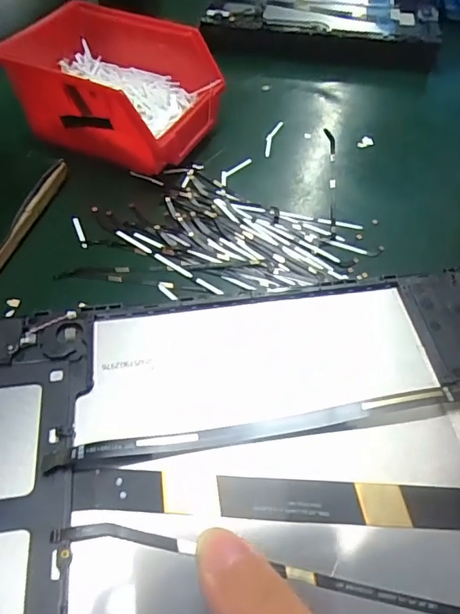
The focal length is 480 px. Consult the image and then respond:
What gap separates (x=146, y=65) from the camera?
40.9 centimetres

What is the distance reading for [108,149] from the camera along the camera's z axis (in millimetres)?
375

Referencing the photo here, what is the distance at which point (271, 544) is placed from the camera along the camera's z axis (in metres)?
0.15

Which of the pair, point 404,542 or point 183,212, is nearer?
point 404,542

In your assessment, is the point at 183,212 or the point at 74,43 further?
the point at 74,43

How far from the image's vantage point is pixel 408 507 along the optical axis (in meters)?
0.16

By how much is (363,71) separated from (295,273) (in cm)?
28.8

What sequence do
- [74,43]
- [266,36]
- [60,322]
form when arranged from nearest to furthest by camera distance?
[60,322], [74,43], [266,36]

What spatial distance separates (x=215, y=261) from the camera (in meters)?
0.32

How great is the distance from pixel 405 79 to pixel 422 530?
462 millimetres

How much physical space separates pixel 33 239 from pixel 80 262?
1.62 inches

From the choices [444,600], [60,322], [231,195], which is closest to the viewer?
[444,600]

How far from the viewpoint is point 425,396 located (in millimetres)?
174

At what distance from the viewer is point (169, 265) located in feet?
1.06

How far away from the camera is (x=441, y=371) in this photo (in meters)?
0.18

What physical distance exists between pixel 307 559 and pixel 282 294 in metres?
0.10

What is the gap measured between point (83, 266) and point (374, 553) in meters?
0.25

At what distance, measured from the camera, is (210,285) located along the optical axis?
1.021ft

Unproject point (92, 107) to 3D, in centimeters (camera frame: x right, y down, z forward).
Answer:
(-9.8, -14.3, 34.9)

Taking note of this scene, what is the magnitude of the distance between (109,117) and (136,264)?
113 mm

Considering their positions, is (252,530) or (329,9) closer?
(252,530)

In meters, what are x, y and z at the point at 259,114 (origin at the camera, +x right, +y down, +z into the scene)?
(0.027, -0.174, 0.440)

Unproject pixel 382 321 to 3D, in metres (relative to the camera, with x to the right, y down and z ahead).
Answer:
(0.065, 0.006, 0.204)
